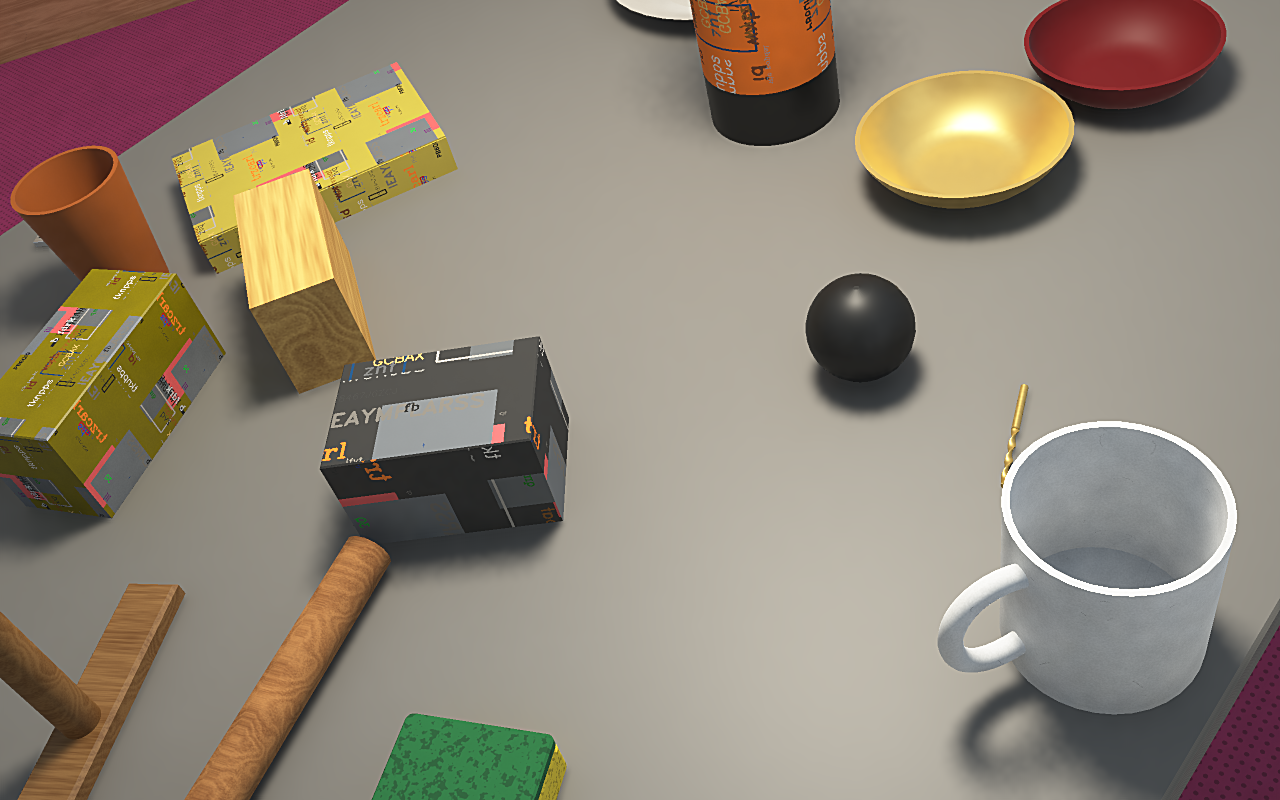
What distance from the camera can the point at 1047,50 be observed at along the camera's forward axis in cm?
79.6

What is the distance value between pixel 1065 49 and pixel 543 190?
356 mm

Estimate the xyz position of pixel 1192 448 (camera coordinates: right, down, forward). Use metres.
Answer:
(0.215, 0.019, 0.478)

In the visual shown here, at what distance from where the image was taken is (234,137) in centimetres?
90.5

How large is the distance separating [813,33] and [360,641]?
45.6cm

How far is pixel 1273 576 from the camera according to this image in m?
0.529

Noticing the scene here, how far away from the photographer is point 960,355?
2.140ft

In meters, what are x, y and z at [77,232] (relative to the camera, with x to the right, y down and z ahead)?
(-0.356, -0.106, 0.776)

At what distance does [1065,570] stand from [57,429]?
516 millimetres

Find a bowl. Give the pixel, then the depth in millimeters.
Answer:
[1123,49], 800 millimeters

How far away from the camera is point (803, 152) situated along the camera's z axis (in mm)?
801

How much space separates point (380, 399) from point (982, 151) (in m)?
0.400

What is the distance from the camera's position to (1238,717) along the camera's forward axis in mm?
1187

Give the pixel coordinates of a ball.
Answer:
(860,327)

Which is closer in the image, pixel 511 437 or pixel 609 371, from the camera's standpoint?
pixel 511 437

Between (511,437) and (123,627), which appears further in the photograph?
(123,627)

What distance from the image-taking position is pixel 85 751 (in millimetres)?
577

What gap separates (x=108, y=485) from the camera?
692 mm

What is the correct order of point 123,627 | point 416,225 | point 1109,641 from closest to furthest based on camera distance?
point 1109,641
point 123,627
point 416,225
